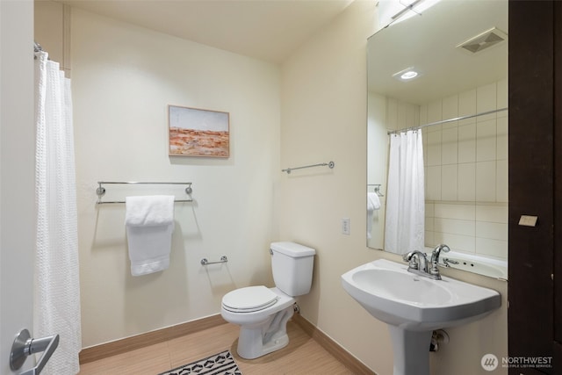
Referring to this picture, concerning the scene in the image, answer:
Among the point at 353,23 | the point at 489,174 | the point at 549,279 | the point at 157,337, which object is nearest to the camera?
the point at 549,279

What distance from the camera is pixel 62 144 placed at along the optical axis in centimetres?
143

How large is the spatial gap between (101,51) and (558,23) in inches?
94.8

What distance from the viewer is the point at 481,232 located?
1.12 m

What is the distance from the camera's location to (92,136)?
180 centimetres

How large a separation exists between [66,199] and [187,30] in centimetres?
151

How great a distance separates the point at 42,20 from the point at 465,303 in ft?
9.30

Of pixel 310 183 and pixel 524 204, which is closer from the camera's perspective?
pixel 524 204

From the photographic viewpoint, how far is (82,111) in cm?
177

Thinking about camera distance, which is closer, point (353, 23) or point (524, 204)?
point (524, 204)

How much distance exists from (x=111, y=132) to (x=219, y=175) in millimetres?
858

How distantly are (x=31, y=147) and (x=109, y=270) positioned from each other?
1.59 meters

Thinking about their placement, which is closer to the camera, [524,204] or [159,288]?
[524,204]

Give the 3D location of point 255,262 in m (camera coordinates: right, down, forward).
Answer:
(-0.25, 0.72, 2.41)

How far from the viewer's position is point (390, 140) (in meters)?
1.51

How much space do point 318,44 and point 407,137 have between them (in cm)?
113

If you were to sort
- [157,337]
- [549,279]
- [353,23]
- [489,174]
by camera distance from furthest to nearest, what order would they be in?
[157,337]
[353,23]
[489,174]
[549,279]

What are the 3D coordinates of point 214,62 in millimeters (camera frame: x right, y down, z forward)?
(-595, -1118, 2230)

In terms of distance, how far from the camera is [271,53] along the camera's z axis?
2.33 m

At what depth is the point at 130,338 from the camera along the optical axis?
1.91 m

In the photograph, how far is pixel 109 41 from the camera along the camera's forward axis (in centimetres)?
184

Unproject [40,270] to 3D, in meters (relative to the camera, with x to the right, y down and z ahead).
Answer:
(-1.20, 0.41, 1.24)

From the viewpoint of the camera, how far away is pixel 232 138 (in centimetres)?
231
